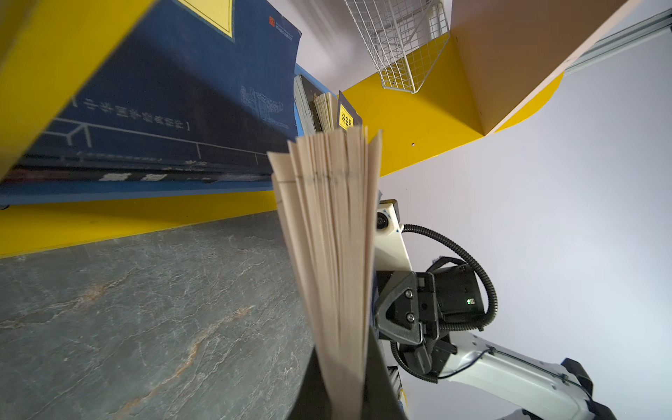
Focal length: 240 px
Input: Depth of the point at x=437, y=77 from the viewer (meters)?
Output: 0.458
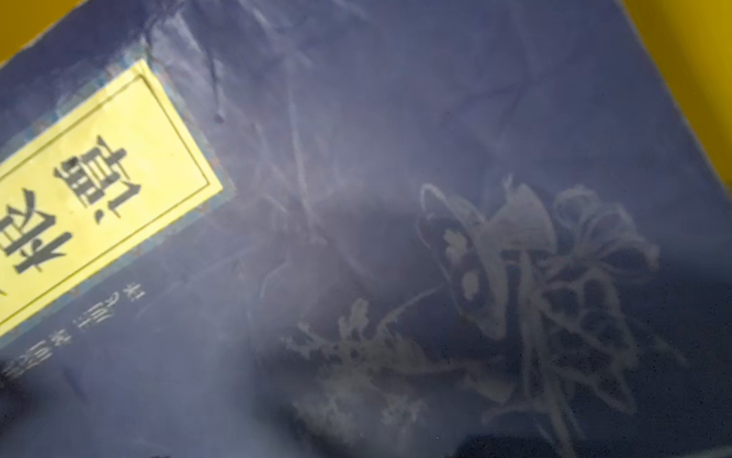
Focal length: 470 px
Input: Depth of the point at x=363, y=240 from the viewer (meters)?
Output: 0.088
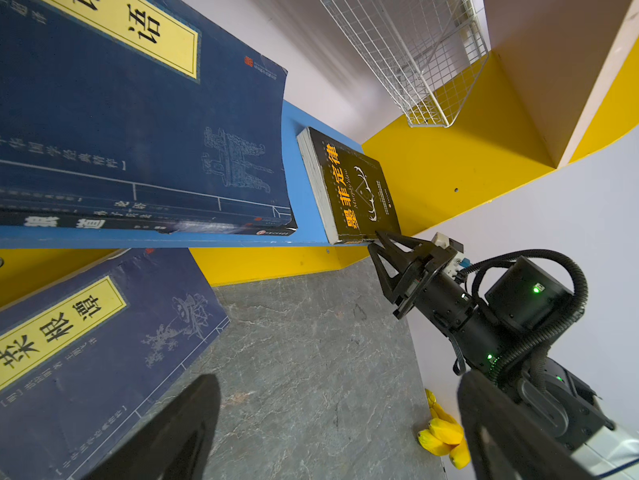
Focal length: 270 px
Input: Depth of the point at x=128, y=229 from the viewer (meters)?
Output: 0.170
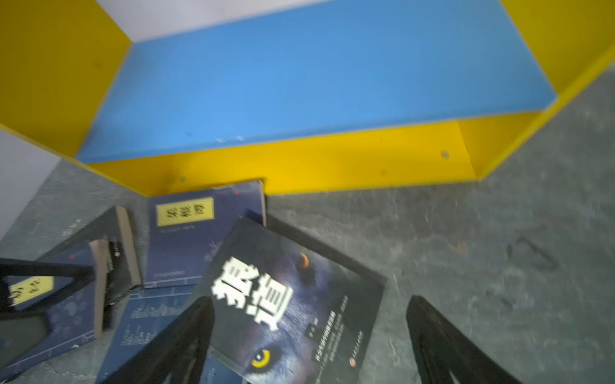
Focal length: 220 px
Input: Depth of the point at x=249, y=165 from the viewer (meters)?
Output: 0.369
